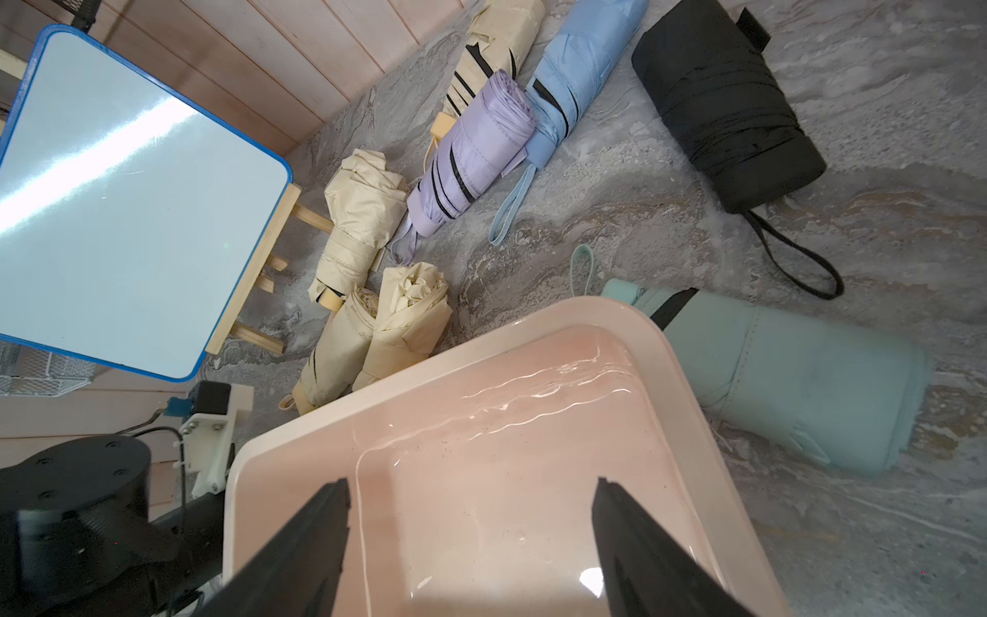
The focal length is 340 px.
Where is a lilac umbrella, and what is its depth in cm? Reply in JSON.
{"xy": [491, 131], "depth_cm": 30.0}
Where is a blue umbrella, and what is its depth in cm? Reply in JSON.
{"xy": [587, 46], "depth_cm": 29.0}
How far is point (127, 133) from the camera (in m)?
0.34
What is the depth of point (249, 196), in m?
0.40
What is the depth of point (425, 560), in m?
0.30
